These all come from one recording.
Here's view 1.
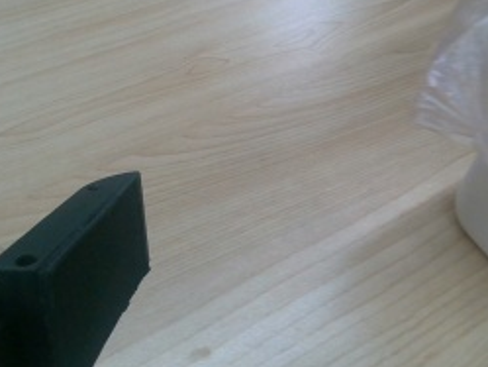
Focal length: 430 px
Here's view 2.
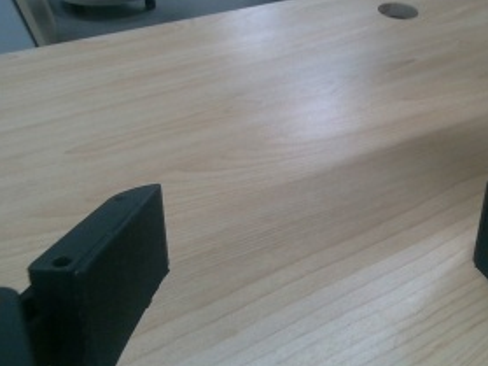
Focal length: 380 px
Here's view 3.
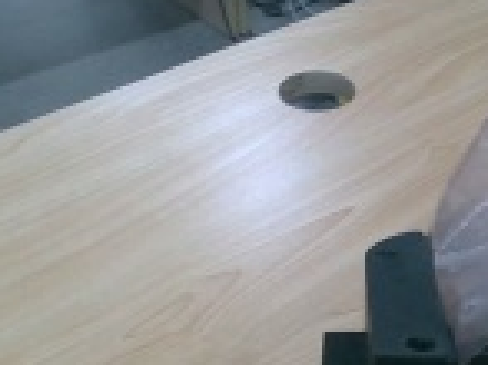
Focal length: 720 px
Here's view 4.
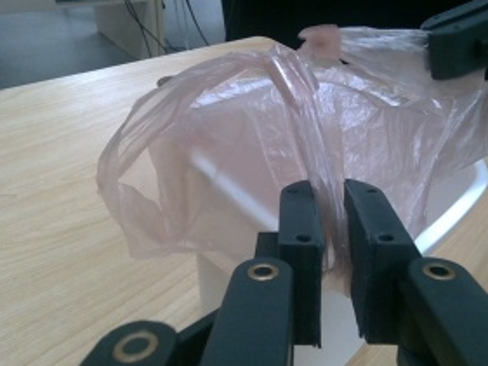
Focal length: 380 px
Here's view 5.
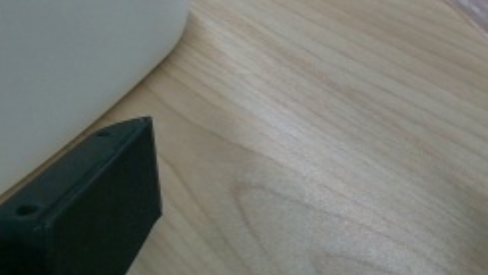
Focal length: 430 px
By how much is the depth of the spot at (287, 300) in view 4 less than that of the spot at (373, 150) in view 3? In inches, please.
14

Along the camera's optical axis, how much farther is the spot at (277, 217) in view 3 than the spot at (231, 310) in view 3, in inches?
2

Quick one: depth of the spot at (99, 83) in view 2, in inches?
14

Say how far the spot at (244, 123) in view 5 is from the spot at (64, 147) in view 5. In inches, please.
2

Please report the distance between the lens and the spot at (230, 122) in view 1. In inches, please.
11

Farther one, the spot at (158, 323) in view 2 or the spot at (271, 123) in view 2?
spot at (271, 123) in view 2

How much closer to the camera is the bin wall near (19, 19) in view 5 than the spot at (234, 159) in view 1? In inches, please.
6

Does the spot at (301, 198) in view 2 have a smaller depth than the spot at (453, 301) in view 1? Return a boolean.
False

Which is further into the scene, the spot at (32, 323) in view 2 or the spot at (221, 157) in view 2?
spot at (221, 157) in view 2

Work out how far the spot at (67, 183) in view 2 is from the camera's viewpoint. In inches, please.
11

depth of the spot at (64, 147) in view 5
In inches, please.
5

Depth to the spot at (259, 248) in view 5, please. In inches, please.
5

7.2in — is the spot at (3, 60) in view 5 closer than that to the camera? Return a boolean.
True

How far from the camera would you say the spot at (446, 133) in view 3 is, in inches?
17

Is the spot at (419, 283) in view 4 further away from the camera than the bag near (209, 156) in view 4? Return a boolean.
False

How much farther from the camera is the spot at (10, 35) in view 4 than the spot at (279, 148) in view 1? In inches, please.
64

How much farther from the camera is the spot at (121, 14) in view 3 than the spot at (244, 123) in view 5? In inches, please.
69

